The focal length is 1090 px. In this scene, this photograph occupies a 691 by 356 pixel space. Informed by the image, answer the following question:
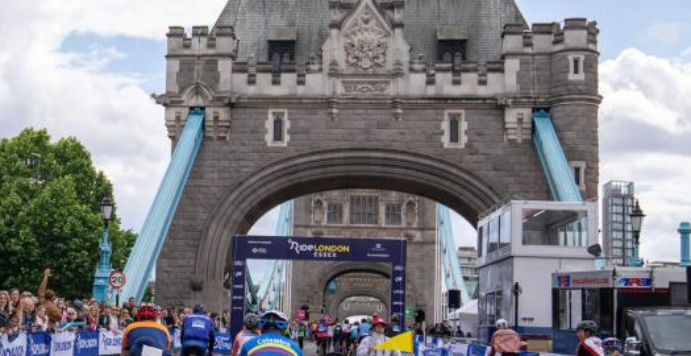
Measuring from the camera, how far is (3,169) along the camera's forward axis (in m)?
47.1

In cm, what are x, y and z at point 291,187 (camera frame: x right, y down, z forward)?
(-197, 36, 3958)

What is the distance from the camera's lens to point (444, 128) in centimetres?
3872

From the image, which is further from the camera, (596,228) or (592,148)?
(592,148)

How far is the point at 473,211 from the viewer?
39.0m

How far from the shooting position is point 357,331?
25.8 metres

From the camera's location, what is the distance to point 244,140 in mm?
39089

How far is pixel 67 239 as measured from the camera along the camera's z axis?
44.9 m

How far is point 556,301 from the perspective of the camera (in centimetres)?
2301

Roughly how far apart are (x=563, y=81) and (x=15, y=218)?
73.6 feet

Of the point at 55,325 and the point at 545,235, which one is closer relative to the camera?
the point at 55,325

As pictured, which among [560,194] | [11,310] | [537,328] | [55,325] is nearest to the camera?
[11,310]

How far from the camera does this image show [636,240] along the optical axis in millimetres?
28460

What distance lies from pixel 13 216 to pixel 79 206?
2.94 meters

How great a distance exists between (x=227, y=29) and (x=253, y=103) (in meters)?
2.85

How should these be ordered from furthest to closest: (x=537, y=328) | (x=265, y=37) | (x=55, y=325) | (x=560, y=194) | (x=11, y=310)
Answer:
(x=265, y=37), (x=560, y=194), (x=537, y=328), (x=55, y=325), (x=11, y=310)

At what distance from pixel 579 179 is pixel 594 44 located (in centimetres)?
491

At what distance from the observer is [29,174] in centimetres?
4790

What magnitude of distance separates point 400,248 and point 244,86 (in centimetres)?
963

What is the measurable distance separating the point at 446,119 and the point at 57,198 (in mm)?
17352

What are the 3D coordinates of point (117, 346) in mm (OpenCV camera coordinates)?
(-5407, 3985, 25561)

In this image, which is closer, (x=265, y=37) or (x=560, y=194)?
(x=560, y=194)

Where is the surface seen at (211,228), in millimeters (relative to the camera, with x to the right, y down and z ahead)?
(-4769, 1798, 38481)
